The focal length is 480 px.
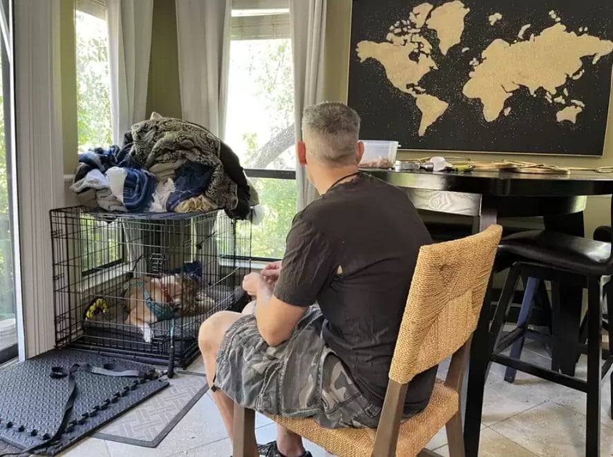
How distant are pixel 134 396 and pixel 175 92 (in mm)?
2075

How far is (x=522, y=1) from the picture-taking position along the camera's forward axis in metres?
2.66

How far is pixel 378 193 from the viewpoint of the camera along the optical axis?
1137 mm

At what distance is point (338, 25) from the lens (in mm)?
3000

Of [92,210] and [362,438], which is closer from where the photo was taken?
[362,438]

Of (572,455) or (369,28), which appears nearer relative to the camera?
(572,455)

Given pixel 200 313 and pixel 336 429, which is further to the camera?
pixel 200 313

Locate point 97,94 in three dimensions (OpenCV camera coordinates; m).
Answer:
(-1.22, -0.78, 2.82)

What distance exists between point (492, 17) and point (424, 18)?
0.37 metres

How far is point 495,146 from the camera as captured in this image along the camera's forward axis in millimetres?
2787

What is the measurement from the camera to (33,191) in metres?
2.29

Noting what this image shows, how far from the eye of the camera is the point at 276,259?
11.0ft

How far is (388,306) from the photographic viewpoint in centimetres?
107

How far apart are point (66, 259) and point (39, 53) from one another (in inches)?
39.3

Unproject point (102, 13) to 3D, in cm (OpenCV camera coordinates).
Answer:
(-117, -124, 279)

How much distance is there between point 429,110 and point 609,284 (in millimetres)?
1402

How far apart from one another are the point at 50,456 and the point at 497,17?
2934 mm

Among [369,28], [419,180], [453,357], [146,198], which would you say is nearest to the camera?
[453,357]

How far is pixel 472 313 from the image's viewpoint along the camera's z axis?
3.79 ft

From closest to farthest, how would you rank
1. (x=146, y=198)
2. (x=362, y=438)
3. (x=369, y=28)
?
(x=362, y=438), (x=146, y=198), (x=369, y=28)

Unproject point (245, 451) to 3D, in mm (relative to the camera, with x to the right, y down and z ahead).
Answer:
(-157, 579, 1255)

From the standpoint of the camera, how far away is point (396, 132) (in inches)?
115

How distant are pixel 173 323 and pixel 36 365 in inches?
25.2
